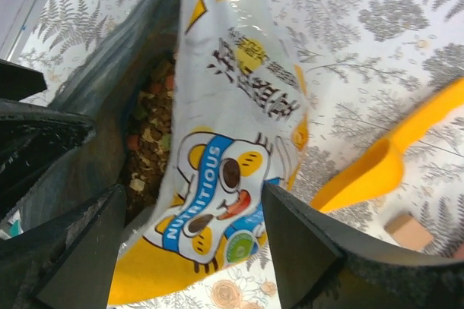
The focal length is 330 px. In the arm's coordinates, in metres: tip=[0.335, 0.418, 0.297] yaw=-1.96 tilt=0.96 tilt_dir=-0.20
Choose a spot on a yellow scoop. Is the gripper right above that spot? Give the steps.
Yellow scoop: pixel (372, 176)
Going straight down, the gripper lands at: (252, 175)
Gap right in the picture ≈ 0.128 m
Gap up in the picture ≈ 0.001 m
Picture right, in the arm's axes = (cos(yaw), sin(yaw)) = (cos(-1.96), sin(-1.96)) = (-0.379, -0.925)
Picture up, in the arm's axes = (-sin(yaw), cos(yaw)) = (0.925, -0.379)
Move = gap right × picture right + gap up × picture up = 0.128 × (-0.379, -0.925) + 0.001 × (0.925, -0.379) = (-0.048, -0.119) m
New position = tip + move = (0.335, 0.418) + (-0.048, -0.119) = (0.287, 0.299) m
Distance to move = √((-0.048)² + (-0.119)²) = 0.128 m
Lined up (within 0.02 m)? 0.128 ≥ 0.02, so no
